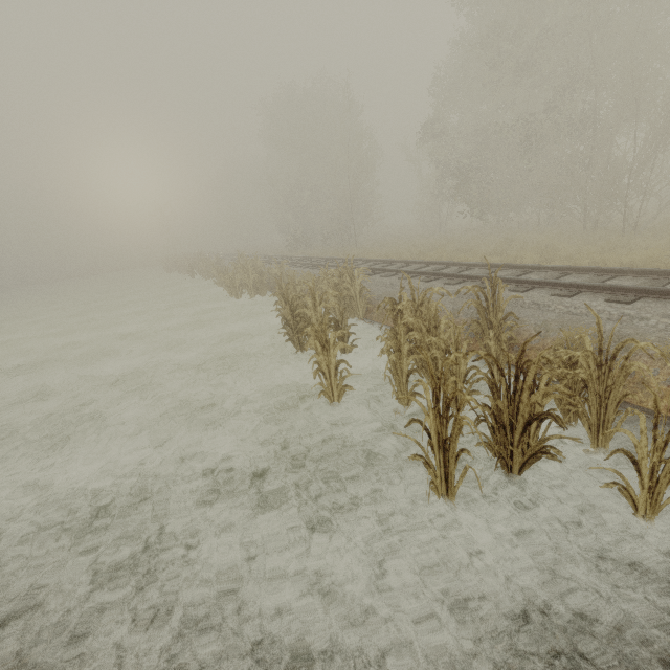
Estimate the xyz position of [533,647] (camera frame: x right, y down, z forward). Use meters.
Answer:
(1.46, 2.30, 2.46)

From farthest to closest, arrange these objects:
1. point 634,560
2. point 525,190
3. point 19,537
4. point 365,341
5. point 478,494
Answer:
point 525,190, point 365,341, point 19,537, point 478,494, point 634,560

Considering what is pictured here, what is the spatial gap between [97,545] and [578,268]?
10.8 meters

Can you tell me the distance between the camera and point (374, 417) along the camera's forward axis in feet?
18.3

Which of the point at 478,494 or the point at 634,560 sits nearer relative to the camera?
the point at 634,560

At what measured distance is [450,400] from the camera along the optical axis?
3107 mm

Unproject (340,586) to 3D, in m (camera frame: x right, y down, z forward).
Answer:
(0.05, 2.32, 3.08)

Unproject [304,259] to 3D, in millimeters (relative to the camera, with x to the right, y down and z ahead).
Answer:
(-2018, -4960, 21891)

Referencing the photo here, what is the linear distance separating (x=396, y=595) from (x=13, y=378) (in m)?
12.7

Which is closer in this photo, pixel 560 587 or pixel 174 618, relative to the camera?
pixel 560 587

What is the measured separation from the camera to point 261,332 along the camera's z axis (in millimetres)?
11219

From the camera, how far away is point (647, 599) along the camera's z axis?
262cm

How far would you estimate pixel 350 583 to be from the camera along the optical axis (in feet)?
10.2

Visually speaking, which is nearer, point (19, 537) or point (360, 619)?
point (360, 619)

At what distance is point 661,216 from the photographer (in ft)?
59.7

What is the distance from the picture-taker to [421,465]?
14.3ft

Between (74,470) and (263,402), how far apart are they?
3.12 m

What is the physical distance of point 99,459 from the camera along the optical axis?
5.54 meters

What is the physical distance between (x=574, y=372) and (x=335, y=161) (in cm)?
2688

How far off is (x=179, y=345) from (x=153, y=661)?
9.36 metres

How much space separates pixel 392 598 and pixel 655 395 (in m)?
2.79

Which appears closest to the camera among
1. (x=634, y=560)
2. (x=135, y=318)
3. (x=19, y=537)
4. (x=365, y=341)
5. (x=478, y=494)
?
(x=634, y=560)
